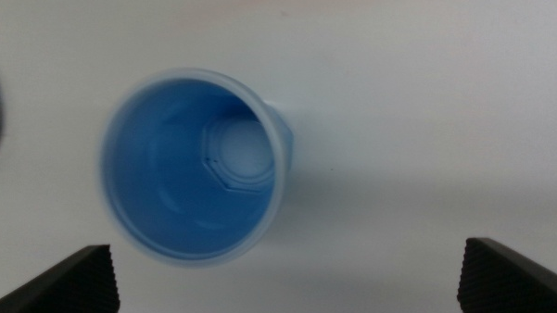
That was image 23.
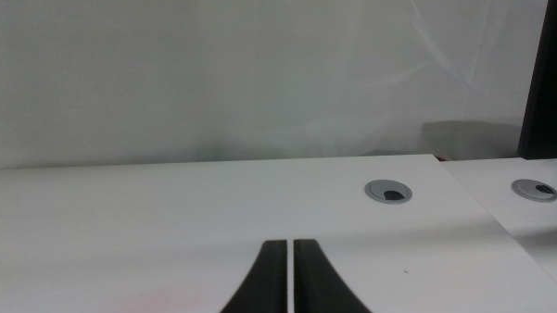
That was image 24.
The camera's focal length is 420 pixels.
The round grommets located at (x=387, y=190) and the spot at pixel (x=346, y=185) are 5.4 centimetres apart.
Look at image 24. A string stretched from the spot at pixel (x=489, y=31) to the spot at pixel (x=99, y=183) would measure 58.7 centimetres.
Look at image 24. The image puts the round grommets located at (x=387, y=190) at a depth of 54.3 centimetres.
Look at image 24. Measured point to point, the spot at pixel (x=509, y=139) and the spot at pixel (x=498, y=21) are 21.9 centimetres apart.
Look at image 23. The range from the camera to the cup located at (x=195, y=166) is 21.6 centimetres.
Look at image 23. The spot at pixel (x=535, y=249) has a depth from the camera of 21.1 centimetres.
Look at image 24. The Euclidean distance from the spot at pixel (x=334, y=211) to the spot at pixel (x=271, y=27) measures 24.9 centimetres.
